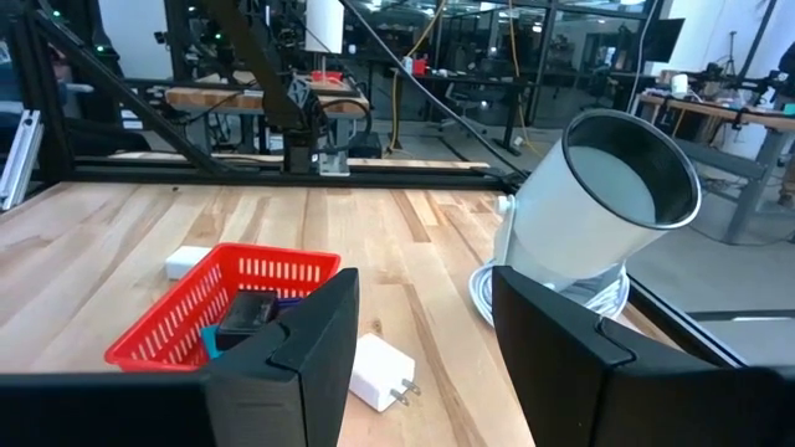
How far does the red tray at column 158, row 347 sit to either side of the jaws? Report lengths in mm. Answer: left: 175
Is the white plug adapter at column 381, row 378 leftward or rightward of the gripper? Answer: left
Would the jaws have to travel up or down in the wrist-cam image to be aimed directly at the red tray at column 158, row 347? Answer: down
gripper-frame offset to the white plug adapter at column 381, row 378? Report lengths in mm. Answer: left: 20 / down: 144 / forward: 126
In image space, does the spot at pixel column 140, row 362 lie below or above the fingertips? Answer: below
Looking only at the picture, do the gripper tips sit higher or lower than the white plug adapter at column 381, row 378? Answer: higher
